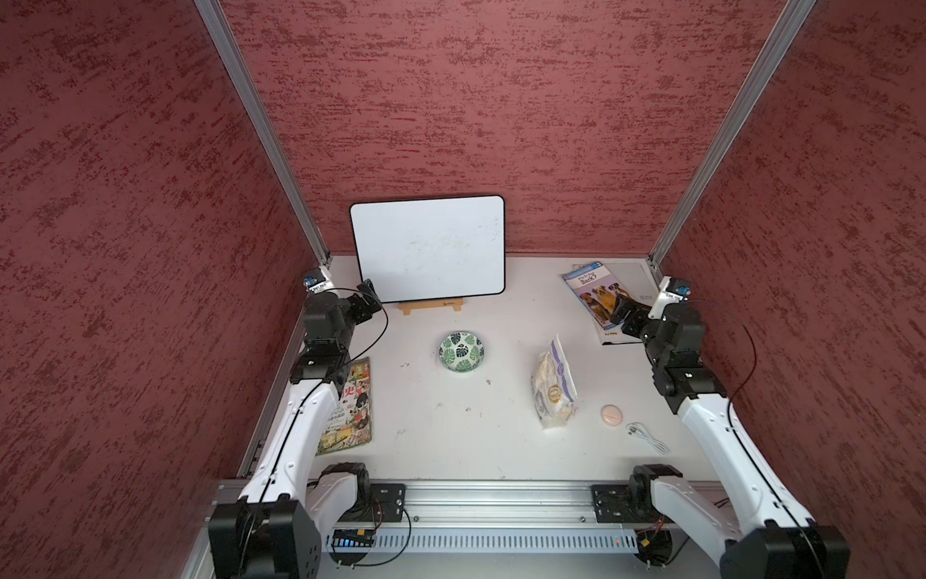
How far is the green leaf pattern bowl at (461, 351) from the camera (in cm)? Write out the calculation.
Physical size ≈ 12.6 cm
Edge pixels: (438, 351), (484, 351)
Apparent size = 484 − 438 = 46 px
Focal length ≈ 350 px
Depth = focal length × physical size / apparent size = 350 × 12.6 / 46 = 95.9 cm
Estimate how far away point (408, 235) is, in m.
0.962
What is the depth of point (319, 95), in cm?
85.7
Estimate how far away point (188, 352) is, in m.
0.681
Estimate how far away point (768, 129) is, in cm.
80.6
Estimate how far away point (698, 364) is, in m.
0.600
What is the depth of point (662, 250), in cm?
123.5
